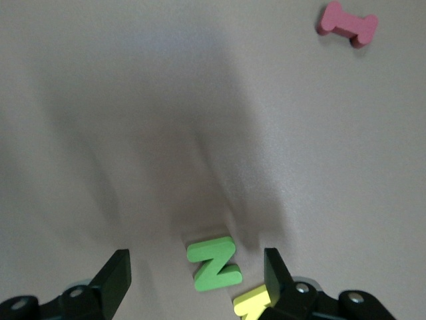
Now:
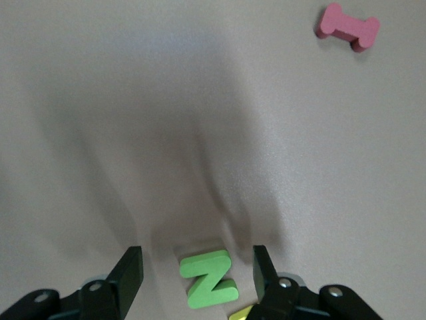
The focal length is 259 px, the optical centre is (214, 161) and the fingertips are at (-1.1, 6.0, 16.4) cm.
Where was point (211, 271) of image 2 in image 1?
[216, 256]
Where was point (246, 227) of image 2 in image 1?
[249, 216]
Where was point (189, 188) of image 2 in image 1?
[193, 179]
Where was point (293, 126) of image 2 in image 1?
[295, 119]
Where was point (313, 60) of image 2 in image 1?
[314, 56]
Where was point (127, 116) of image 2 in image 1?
[135, 110]
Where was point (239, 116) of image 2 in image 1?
[244, 109]
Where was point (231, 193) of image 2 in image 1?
[235, 182]
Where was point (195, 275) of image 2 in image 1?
[201, 259]
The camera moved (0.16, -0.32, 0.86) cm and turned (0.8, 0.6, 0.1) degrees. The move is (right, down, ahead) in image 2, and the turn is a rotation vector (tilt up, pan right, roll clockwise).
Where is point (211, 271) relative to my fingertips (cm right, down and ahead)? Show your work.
Match in image 1: (216, 256)
Lens distortion: small
Corrected for the turn = (216, 256) rotated by (-0.8, -0.6, -0.1) degrees = (213, 260)
Shift in y = 260 - 271 = -11 px
Pixels from centre = 260 - 161 = 99 px
Depth = (focal length * move down - pixels from centre * move ahead) / shift = (259 * (-0.32) - 99 * 0.86) / (-11) = (-82.88 - 85.14) / (-11) = -168.02 / (-11) = 15.3 cm
Right of the camera = (x - centre x) * depth / focal length = (211 - 214) * 15.3 / 259 = -0.2 cm
Down from the camera = (y - centre y) * depth / focal length = (271 - 161) * 15.3 / 259 = 6.5 cm
From the fingertips = (right, down, depth) - fingertips = (-0.2, 6.5, 15.3) - (-1.1, 6.0, 16.4) = (0.9, 0.5, -1.1) cm
Would the fingertips close on that exact spot? yes
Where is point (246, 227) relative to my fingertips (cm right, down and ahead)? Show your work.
Match in image 1: (249, 216)
Lens distortion: small
Corrected for the turn = (249, 216) rotated by (-0.8, -0.6, -0.1) degrees = (246, 220)
Shift in y = 220 - 227 = -7 px, too small to triangulate
Depth by eye ~ 15.8 cm
Right of the camera = (x - centre x) * depth / focal length = (246 - 214) * 15.8 / 259 = 2.0 cm
Down from the camera = (y - centre y) * depth / focal length = (227 - 161) * 15.8 / 259 = 4.0 cm
From the fingertips = (right, down, depth) - fingertips = (2.0, 4.0, 15.8) - (-1.1, 6.0, 16.4) = (3.1, -2.0, -0.6) cm
Would the fingertips close on that exact spot? no
